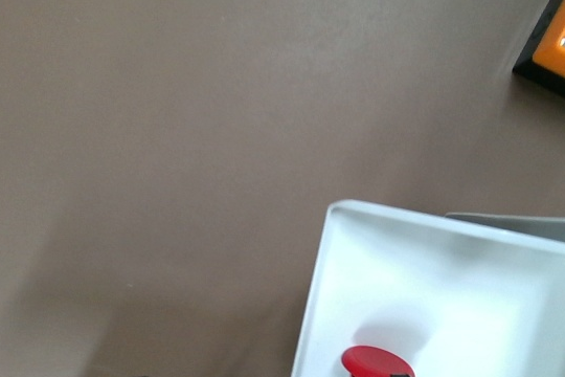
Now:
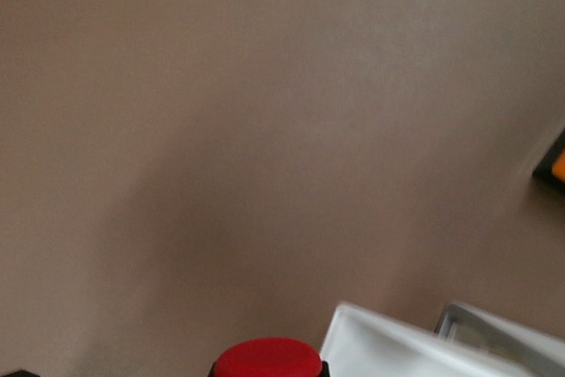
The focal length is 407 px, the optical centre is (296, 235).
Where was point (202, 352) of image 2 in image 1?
[198, 306]
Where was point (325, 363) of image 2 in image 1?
on the gripper
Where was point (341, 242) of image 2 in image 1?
[325, 170]
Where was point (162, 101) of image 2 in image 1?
[115, 46]
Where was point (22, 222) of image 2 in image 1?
out of view
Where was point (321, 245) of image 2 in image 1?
[305, 176]
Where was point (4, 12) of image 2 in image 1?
out of view
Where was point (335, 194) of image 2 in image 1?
[312, 120]
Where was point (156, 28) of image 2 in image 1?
out of view
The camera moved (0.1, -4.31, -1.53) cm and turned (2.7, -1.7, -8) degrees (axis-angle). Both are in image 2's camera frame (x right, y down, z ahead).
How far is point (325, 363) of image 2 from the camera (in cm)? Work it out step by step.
Same point in image 1: it moves with the camera, so can't triangulate
Depth ~ 15.5 cm
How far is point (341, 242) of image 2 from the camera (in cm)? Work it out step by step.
Same point in image 1: (325, 170)
Lens distortion: small
Without the rotation = (325, 170) rotated by (-2.7, 1.7, 8) degrees = (344, 195)
Disparity in y = 195 - 242 = -47 px
Pixels from centre = 195 - 235 = -40 px
Depth = (focal length * move down - pixels from centre * move ahead) / disparity = (407 * (-4.31) - (-40) * (-1.53)) / (-47) = (-1754.17 - 61.2) / (-47) = -1815.37 / (-47) = 38.6 cm
